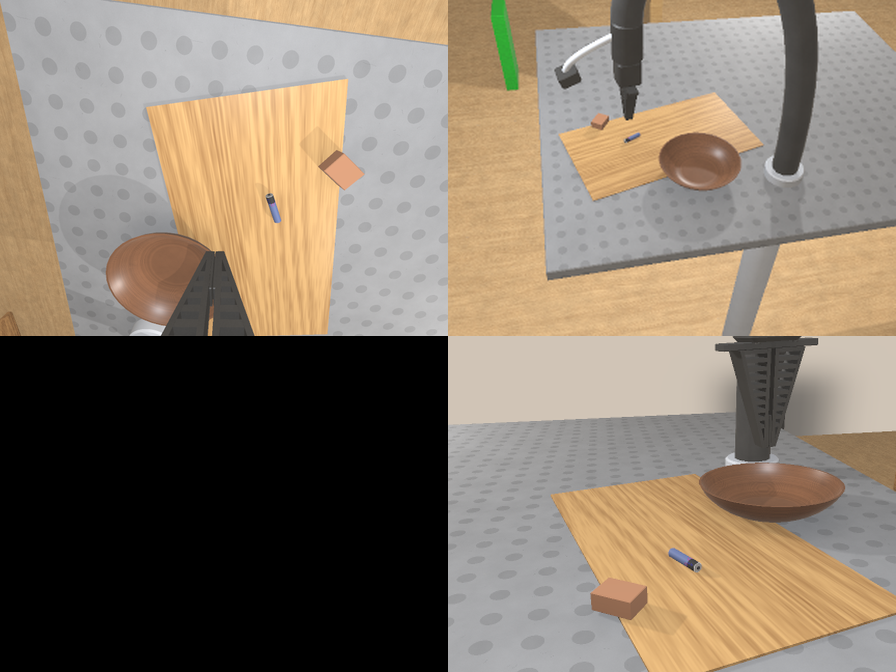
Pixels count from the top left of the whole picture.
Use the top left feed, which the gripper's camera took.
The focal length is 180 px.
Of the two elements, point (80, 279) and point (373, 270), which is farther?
point (80, 279)

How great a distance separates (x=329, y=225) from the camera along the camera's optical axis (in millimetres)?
269

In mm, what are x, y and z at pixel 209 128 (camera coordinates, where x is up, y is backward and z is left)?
(51, -231, 18)

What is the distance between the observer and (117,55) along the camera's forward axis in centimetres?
21.1

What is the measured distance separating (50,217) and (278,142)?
36.6 cm

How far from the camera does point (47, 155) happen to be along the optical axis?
0.257 metres

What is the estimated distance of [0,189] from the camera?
4.511 feet

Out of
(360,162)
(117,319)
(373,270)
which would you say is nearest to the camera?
(360,162)

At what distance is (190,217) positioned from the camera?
10.87 inches

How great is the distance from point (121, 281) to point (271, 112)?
1.108 ft

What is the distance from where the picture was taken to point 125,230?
0.959 ft

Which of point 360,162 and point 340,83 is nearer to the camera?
point 340,83

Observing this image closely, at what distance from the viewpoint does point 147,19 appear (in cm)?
19.8

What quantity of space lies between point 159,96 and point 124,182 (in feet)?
0.435

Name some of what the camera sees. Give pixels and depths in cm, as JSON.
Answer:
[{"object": "block", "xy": [341, 170], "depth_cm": 22.2}, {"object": "battery", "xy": [273, 207], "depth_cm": 25.2}, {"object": "bowl", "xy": [154, 273], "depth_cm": 31.2}]

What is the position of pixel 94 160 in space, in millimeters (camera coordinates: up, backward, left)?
(10, -256, 180)

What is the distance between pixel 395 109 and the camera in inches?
8.50

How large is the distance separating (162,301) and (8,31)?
16.56 inches
